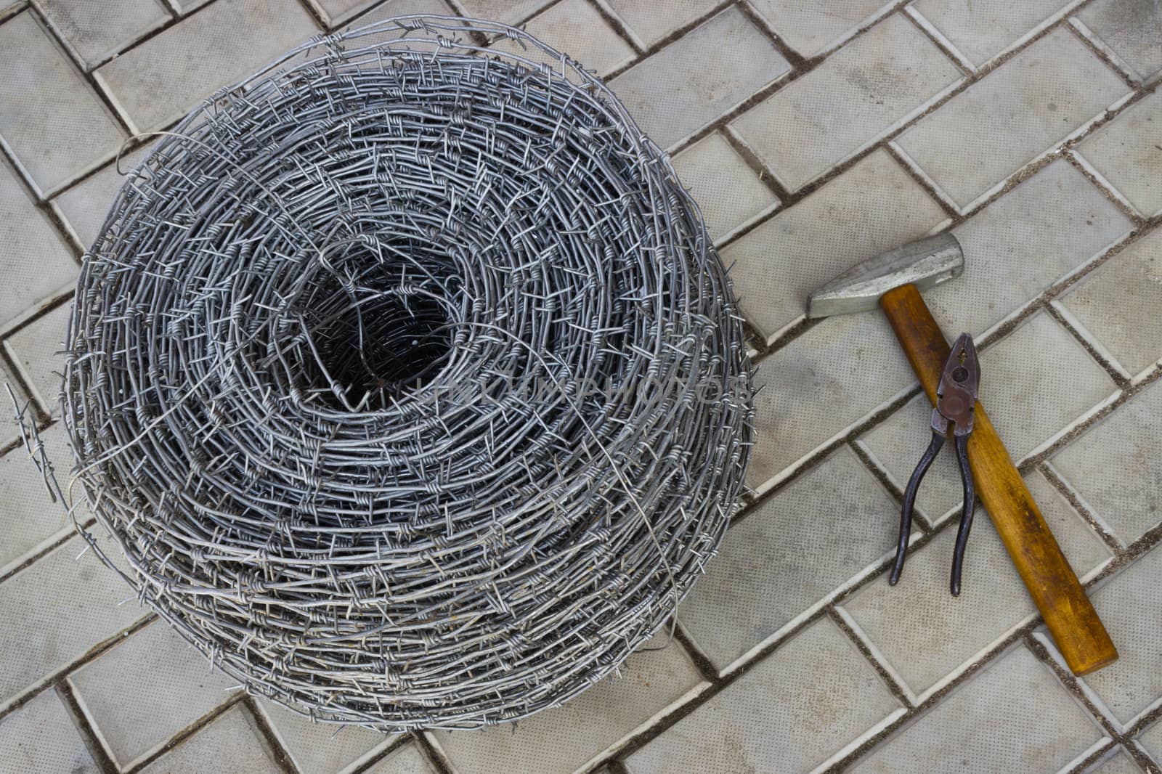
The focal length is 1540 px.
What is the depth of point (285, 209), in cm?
94.5
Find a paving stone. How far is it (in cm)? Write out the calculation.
Position in the image: (981, 605)
Endpoints: (876, 650), (1078, 518)
Span in the image = √((1078 − 876)² + (650 − 518)²) = 241 px
Real span ≈ 17.6 cm
Distance from the camera = focal length × real span ÷ span in the image = 1540 × 17.6 ÷ 241 = 112.5 cm
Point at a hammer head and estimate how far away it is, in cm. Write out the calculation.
Position in the image: (889, 276)
Endpoints: (807, 308), (960, 249)
Span in the image = √((960 − 807)² + (308 − 249)²) = 164 px
Real span ≈ 12.3 cm
Distance from the camera = focal length × real span ÷ span in the image = 1540 × 12.3 ÷ 164 = 115.5 cm
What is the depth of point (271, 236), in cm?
94.9
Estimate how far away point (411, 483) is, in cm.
88.9
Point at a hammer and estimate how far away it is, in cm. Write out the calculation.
Position in the image: (985, 443)
Endpoints: (880, 258), (1099, 666)
Span in the image = √((1099 − 880)² + (666 − 258)²) = 463 px
Real span ≈ 33.5 cm
Distance from the camera = focal length × real span ÷ span in the image = 1540 × 33.5 ÷ 463 = 111.4 cm
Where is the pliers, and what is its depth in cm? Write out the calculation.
Position in the image: (960, 427)
Endpoints: (892, 584), (967, 334)
Span in the image = √((967 − 892)² + (584 − 334)²) = 261 px
Real span ≈ 18.7 cm
Distance from the camera = focal length × real span ÷ span in the image = 1540 × 18.7 ÷ 261 = 110.3 cm
